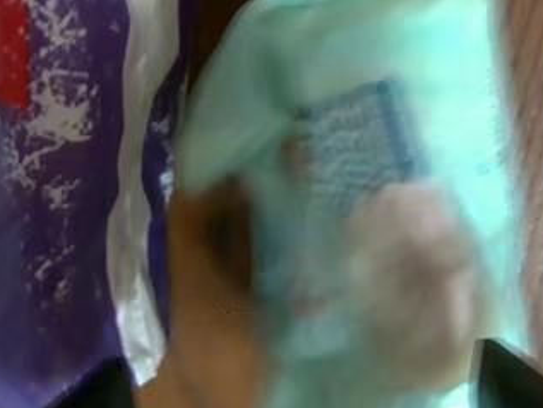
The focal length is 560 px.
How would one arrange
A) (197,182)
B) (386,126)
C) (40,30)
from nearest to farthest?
(40,30) → (386,126) → (197,182)

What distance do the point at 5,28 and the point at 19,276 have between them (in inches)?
1.63

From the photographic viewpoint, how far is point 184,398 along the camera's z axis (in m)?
0.168

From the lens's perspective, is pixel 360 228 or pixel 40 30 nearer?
pixel 40 30

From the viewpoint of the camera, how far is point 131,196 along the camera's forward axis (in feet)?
0.341

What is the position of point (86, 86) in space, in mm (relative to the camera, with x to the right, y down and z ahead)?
(-30, -19, 91)

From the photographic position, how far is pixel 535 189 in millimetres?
124

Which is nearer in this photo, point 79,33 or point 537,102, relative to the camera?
point 79,33

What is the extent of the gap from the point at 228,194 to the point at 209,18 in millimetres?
44

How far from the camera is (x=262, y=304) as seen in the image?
0.494 feet

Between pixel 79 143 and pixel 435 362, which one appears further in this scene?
pixel 435 362

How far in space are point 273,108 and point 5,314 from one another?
67mm

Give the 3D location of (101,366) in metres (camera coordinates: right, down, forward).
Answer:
(-0.028, 0.027, 0.093)

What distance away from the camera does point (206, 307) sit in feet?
0.513

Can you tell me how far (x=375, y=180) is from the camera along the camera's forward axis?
0.118 meters

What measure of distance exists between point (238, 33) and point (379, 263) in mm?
59

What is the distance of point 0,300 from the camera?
9.9 centimetres

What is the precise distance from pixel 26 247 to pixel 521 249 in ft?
0.347

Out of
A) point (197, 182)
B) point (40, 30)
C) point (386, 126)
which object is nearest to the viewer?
point (40, 30)

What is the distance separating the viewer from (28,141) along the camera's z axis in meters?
0.090

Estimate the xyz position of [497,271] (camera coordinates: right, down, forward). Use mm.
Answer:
(53, 16, 127)

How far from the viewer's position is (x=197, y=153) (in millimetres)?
137

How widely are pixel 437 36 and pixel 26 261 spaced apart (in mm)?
89
